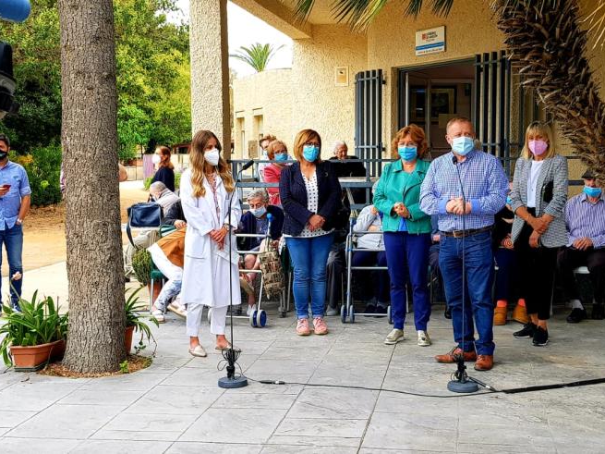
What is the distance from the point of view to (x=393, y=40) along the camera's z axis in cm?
1443

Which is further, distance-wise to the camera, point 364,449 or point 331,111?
point 331,111

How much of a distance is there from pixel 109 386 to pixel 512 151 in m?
8.21

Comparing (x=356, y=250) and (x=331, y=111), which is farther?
(x=331, y=111)

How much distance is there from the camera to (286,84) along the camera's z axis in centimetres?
2899

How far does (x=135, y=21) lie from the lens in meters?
22.0

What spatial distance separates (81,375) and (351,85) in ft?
37.3

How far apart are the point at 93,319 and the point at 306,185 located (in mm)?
2564

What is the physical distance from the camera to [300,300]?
8.14m

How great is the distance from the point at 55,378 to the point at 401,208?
324 cm

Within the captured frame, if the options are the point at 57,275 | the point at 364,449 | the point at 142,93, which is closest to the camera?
the point at 364,449

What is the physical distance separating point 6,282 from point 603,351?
8859 millimetres

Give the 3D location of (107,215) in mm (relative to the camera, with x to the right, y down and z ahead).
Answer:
(-1564, -89, 6614)

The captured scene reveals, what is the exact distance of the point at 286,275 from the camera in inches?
371

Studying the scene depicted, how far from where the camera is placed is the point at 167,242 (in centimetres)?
883

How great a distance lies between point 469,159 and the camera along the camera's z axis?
6.71m

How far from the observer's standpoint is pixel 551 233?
809 centimetres

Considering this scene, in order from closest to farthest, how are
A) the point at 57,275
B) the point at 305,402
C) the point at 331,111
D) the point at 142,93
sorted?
the point at 305,402
the point at 57,275
the point at 331,111
the point at 142,93

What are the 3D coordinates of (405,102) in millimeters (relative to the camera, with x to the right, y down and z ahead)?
(1845, -2223, 14675)

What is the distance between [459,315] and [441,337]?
3.74 feet

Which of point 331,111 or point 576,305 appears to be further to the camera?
point 331,111

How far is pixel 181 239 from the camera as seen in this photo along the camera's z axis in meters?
8.82

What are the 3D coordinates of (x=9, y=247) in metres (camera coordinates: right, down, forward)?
(-3.41, 0.24, 9.60)
